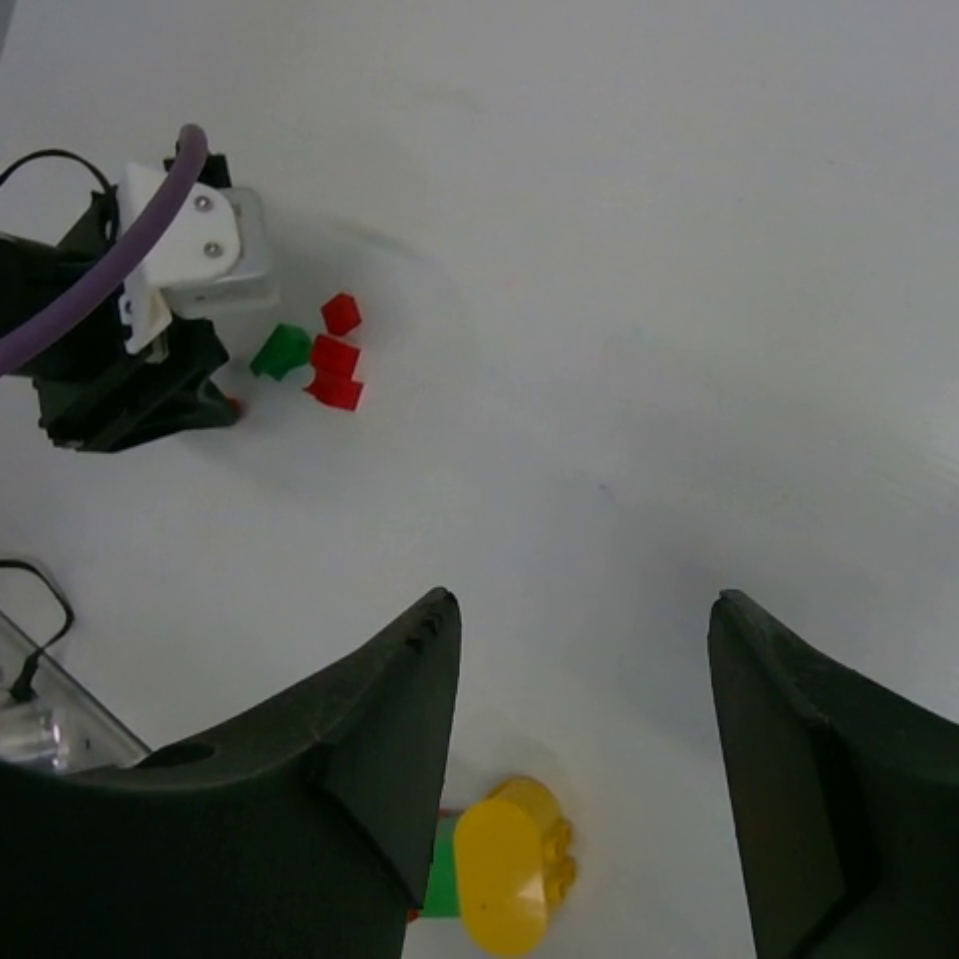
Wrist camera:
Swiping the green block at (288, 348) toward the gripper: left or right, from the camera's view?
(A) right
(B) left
A

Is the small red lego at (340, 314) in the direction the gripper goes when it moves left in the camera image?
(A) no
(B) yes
B

